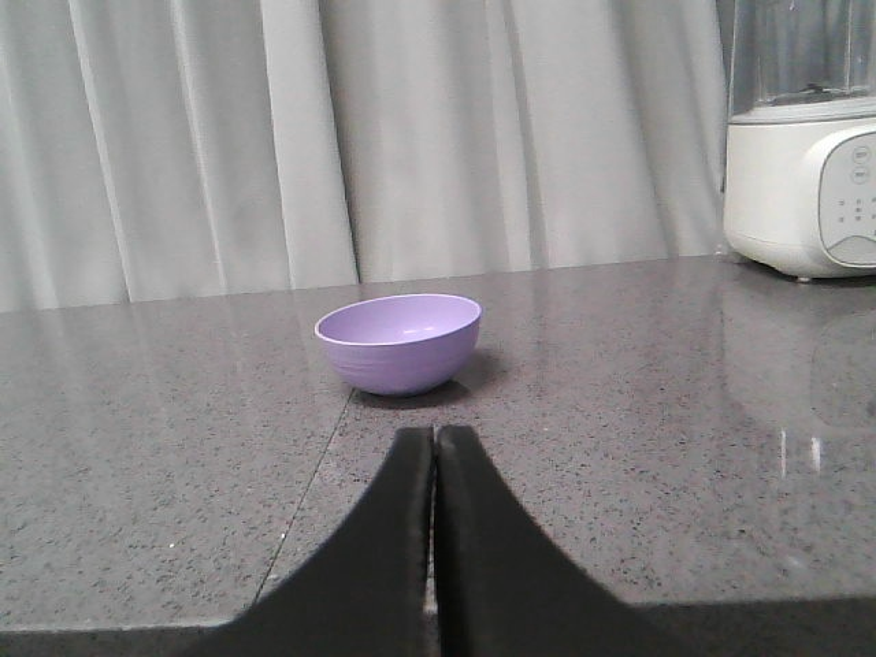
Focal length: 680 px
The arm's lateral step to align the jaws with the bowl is 21mm to the left.
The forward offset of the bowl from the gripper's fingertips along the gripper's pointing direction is 337mm.
